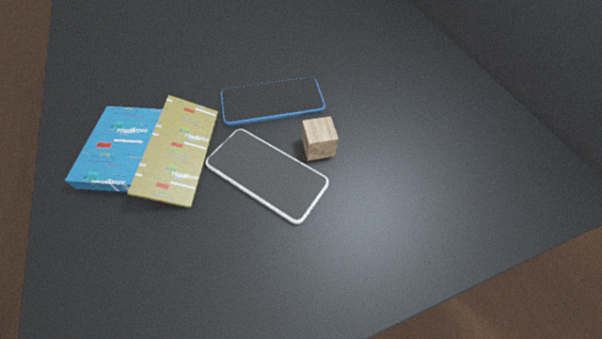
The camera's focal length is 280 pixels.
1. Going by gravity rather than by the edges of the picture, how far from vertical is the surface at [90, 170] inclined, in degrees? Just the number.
90
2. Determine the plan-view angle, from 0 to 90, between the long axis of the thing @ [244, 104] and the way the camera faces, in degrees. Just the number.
76
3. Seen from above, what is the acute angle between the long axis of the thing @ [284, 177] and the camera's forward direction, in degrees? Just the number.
58
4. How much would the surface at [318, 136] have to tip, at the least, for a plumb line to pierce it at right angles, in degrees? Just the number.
0
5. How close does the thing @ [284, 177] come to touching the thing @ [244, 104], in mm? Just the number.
14
